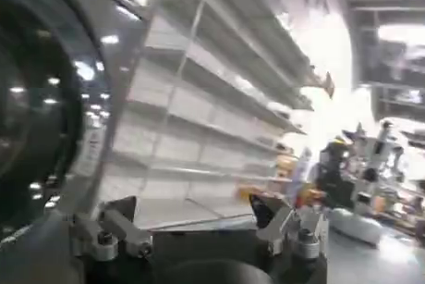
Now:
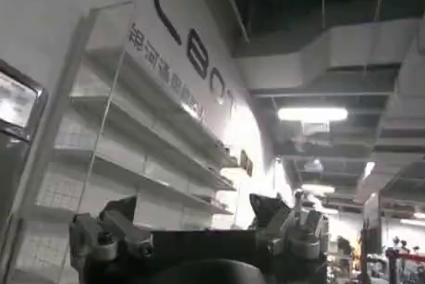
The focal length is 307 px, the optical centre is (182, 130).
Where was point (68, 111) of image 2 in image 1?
[159, 9]
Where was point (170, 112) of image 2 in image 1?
[259, 18]
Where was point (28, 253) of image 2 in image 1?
[122, 139]
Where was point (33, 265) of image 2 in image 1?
[126, 150]
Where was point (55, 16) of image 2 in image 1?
out of view
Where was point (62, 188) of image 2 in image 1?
[151, 85]
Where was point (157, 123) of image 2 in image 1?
[243, 30]
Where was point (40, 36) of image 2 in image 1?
out of view
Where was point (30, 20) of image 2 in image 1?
out of view
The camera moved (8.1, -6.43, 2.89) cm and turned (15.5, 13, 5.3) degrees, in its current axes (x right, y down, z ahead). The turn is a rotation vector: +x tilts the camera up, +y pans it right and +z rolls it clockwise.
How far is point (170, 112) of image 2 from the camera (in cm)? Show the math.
In image 1: (259, 18)
Lens distortion: small
Corrected for the turn = (259, 18) rotated by (-15.5, -13, -5.3) degrees = (179, 105)
Shift in x = 179 − 170 = 9 px, too small to triangulate
Depth ≈ 271.7 cm
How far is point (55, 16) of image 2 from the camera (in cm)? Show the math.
In image 1: out of view, so can't triangulate
Depth ≈ 181.6 cm
